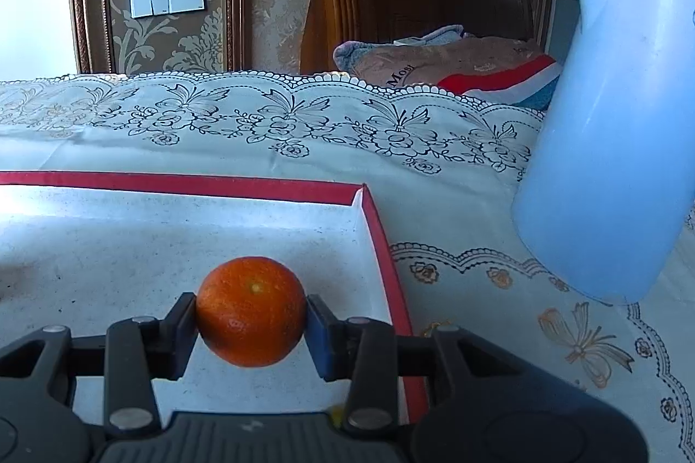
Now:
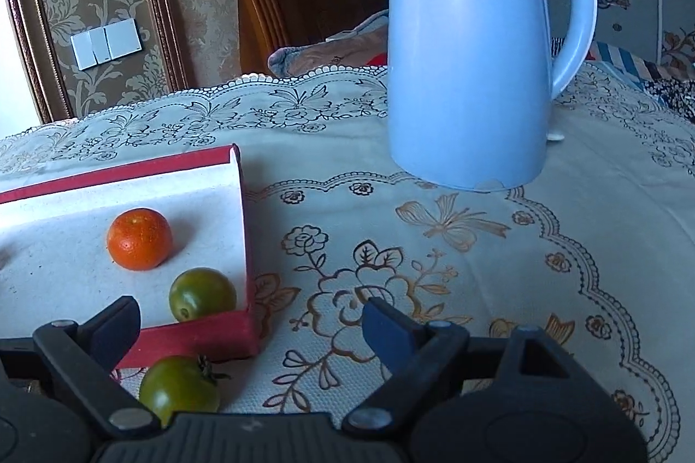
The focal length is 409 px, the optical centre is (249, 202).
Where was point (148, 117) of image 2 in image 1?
[217, 96]
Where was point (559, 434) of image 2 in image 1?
on the gripper
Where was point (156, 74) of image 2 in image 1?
[213, 39]
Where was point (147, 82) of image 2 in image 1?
[202, 45]
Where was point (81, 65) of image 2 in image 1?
[135, 12]
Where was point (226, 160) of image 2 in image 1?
[347, 202]
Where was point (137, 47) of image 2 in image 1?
[200, 5]
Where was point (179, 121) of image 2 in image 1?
[256, 111]
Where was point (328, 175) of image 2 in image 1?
[459, 247]
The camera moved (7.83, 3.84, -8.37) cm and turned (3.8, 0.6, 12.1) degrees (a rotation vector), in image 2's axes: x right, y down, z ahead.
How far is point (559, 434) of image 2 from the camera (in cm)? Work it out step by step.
Same point in image 1: it moves with the camera, so can't triangulate
Depth by eye ≈ 4.2 cm
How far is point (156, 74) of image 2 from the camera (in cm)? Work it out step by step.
Same point in image 1: (213, 39)
Lens distortion: too large to triangulate
Depth by eye ≈ 103.3 cm
